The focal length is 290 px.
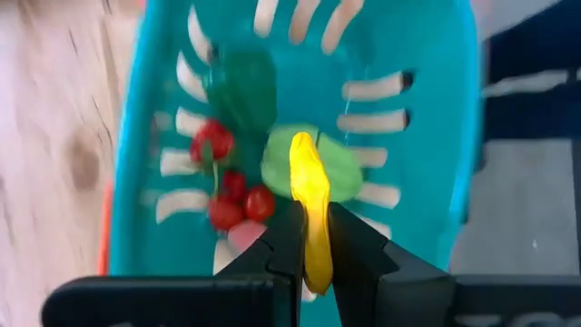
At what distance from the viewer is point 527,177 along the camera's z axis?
1.402m

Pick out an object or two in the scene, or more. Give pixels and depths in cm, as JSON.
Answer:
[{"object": "tupperware", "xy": [436, 136], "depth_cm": 16.8}]

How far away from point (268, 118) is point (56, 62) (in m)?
0.146

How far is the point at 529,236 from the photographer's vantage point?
4.629 feet

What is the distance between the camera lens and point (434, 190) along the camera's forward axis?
0.534 feet

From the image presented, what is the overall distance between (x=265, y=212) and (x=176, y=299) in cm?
17.6

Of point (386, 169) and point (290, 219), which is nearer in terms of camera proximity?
point (290, 219)

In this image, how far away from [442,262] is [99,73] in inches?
9.65

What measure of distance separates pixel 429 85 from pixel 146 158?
0.162 meters

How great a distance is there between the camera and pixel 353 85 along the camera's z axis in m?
0.240

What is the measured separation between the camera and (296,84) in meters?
0.232

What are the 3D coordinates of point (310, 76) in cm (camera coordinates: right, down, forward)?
(1.5, -7.1, 23.5)

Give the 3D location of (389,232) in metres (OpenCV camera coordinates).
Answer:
(0.064, 0.044, 0.194)

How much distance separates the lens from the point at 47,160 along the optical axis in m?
0.194

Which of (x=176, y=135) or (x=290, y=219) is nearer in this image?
(x=290, y=219)

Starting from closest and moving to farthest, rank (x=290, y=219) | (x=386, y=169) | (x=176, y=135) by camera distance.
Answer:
(x=290, y=219)
(x=176, y=135)
(x=386, y=169)

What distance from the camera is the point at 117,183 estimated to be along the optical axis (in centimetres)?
11.2

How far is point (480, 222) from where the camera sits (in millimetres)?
1336
